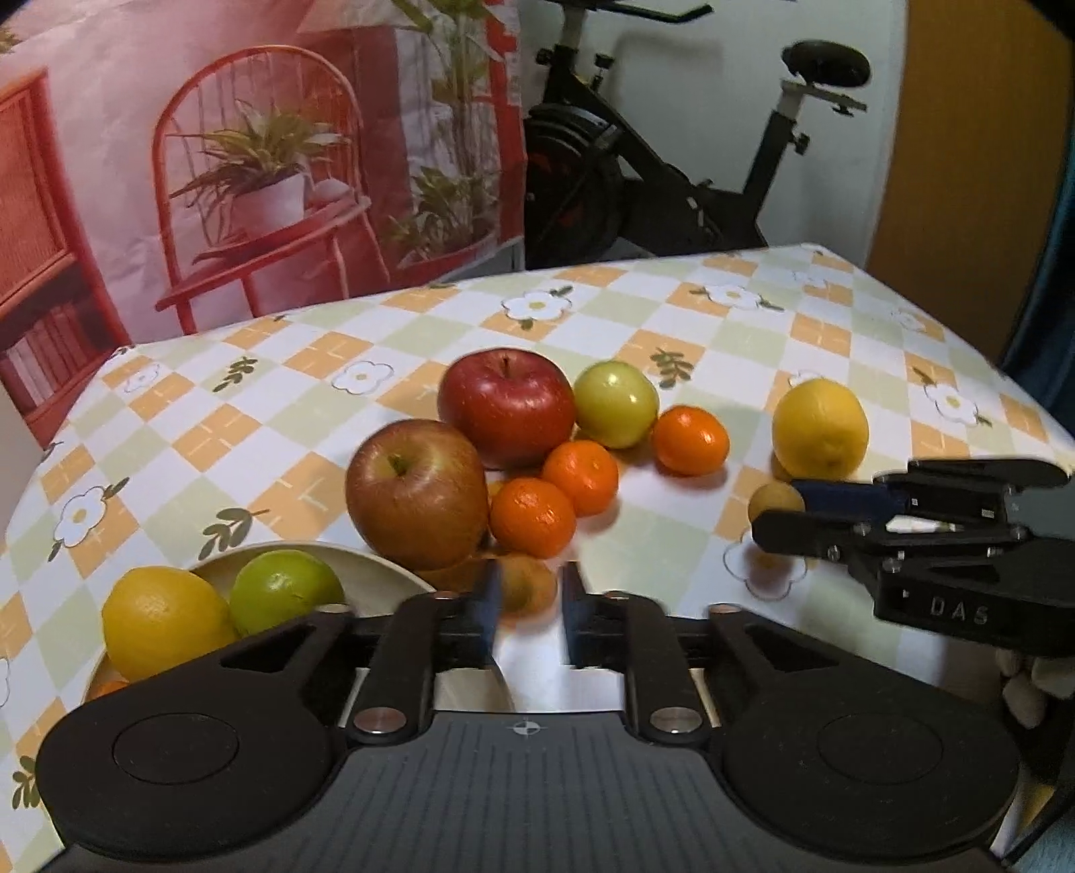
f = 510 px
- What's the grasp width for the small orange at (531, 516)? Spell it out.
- four centimetres
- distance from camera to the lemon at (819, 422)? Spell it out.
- twenty-three centimetres
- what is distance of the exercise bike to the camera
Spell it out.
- one hundred thirty-one centimetres
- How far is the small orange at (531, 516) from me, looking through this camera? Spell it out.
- twenty-two centimetres
